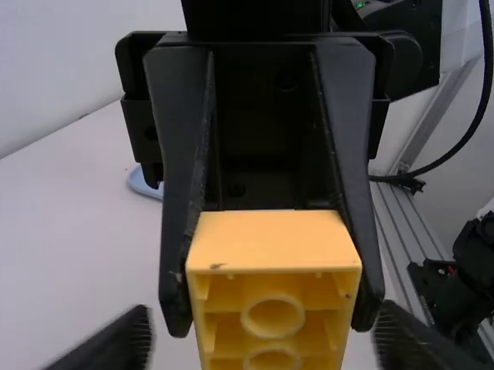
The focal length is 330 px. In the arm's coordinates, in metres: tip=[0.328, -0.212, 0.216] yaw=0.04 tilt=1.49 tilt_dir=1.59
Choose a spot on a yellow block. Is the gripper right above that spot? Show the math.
Yellow block: pixel (274, 241)
Where the gripper would land: (264, 320)
Offset right in the picture ≈ -0.007 m, after correcting for the viewing angle (in raw pixels, the point is right of the landing spot)
Offset up in the picture ≈ -0.011 m, after correcting for the viewing angle (in raw pixels, the point is above the landing spot)
Picture right, in the arm's axes = (cos(yaw), sin(yaw)) = (cos(0.04), sin(0.04)) = (0.999, 0.040)
Picture up, in the arm's axes = (-sin(yaw), cos(yaw)) = (-0.040, 0.999)
Move = offset right * picture right + offset up * picture up = -0.007 * (0.999, 0.040) + (-0.011) * (-0.040, 0.999) = (-0.007, -0.011) m
Goal = tip + move = (0.328, -0.212) + (-0.007, -0.011) = (0.321, -0.223) m
Length of the move = sqrt((-0.007)^2 + (-0.011)^2) = 0.013 m
Lined up (within 0.02 m)? 0.013 < 0.02, so yes
